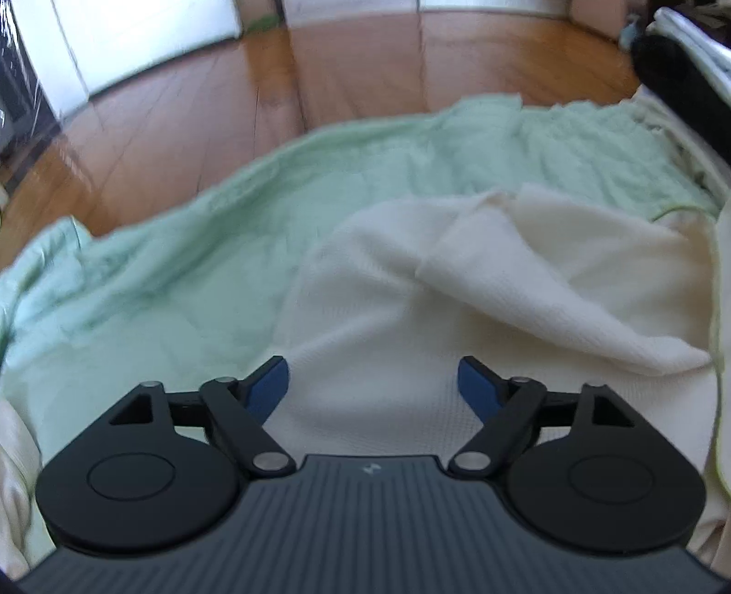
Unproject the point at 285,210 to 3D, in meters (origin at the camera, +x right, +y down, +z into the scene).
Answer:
(-0.060, -0.065, 0.246)

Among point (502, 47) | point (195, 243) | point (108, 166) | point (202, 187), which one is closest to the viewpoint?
point (195, 243)

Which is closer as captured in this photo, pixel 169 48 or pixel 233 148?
pixel 233 148

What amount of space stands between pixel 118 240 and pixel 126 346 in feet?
0.302

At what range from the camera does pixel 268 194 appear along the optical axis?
25.0 centimetres

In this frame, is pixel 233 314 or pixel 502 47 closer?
pixel 233 314

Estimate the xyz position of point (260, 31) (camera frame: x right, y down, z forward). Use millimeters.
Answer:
(-370, -922, 879)

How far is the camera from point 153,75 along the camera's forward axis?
0.811 meters

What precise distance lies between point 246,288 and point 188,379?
0.069 meters

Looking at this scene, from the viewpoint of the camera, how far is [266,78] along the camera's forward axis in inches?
20.94

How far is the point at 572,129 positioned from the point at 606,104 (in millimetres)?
276

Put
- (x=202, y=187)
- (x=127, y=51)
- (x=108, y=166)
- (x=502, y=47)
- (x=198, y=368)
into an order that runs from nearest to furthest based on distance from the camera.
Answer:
(x=198, y=368), (x=202, y=187), (x=108, y=166), (x=502, y=47), (x=127, y=51)

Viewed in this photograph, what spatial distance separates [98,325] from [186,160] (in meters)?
0.281

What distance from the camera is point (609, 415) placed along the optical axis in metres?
0.073

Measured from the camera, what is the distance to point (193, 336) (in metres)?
0.193

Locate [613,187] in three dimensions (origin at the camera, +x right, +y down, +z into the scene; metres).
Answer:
(0.230, -0.101, 0.244)

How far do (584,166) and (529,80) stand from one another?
1.066 feet

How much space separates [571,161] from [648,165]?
0.374ft

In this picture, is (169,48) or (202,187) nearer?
(202,187)

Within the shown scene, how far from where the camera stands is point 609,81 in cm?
48.4

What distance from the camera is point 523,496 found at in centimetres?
4.9

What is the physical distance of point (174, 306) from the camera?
0.675 ft

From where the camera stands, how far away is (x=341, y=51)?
58.5cm
